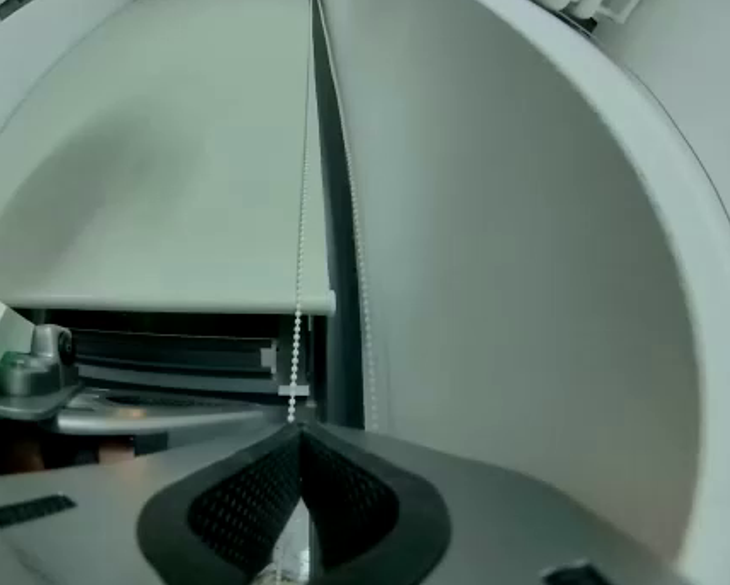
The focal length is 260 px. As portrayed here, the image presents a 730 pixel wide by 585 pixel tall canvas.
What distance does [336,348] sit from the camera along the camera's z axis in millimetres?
251

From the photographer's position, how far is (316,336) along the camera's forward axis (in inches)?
11.32

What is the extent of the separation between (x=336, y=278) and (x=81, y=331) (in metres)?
0.332

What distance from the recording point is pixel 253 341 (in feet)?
0.871

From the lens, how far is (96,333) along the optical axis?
204 mm

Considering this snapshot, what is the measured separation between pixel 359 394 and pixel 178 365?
0.201 metres

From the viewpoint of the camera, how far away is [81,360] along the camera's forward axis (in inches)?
7.52

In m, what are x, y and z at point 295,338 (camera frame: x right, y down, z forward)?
(-0.075, 0.052, 0.276)

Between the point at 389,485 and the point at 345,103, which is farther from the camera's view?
the point at 345,103

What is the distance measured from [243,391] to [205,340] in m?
0.072

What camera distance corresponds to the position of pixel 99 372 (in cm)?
19.7

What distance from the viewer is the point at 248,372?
10.02 inches

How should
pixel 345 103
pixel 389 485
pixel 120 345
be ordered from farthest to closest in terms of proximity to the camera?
pixel 345 103 > pixel 120 345 > pixel 389 485

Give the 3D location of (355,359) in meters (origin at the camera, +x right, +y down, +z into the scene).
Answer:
(-0.008, 0.066, 0.254)

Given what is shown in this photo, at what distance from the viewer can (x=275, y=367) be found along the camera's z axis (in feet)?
0.867

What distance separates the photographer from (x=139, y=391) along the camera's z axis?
21.2 centimetres

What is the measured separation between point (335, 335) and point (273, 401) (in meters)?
0.106

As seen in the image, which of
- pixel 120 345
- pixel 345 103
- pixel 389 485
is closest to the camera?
pixel 389 485

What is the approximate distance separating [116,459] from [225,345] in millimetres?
208

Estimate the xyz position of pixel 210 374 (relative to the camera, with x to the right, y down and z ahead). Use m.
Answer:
(-0.165, 0.093, 0.241)

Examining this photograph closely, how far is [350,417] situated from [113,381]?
0.278 m
